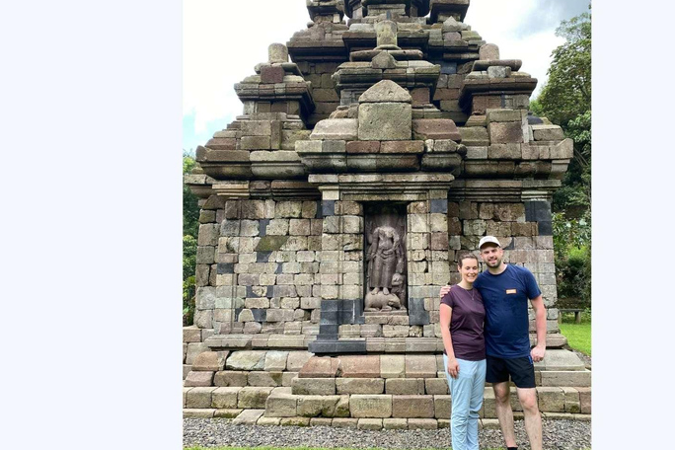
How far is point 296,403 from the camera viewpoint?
6.11 meters

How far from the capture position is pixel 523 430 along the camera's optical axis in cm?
563

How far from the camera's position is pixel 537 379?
6.54 metres

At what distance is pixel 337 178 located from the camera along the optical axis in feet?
22.7

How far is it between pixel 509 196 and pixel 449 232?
43.7 inches

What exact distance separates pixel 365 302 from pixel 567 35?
1834 cm

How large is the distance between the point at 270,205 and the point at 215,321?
81.1 inches

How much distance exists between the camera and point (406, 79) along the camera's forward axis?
7815 millimetres

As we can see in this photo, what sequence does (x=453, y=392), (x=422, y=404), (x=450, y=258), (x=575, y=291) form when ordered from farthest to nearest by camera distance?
(x=575, y=291), (x=450, y=258), (x=422, y=404), (x=453, y=392)

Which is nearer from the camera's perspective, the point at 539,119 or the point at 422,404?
the point at 422,404

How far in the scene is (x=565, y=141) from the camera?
7170mm

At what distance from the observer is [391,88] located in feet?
22.8

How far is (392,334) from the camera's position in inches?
262

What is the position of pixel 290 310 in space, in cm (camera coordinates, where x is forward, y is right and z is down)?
(746, -74, 135)

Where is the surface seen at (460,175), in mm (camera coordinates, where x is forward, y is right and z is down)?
(7367, 1907, -773)

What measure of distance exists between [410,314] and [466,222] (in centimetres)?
183

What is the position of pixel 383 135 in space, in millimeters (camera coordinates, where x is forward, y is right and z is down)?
(6807, 658, -1282)

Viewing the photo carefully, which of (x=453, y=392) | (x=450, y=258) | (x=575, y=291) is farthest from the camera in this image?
(x=575, y=291)

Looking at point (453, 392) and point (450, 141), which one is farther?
point (450, 141)

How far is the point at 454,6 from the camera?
33.0ft

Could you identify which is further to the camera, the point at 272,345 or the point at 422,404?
the point at 272,345

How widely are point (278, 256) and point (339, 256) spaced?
1.23 meters

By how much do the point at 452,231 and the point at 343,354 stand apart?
2.55 meters
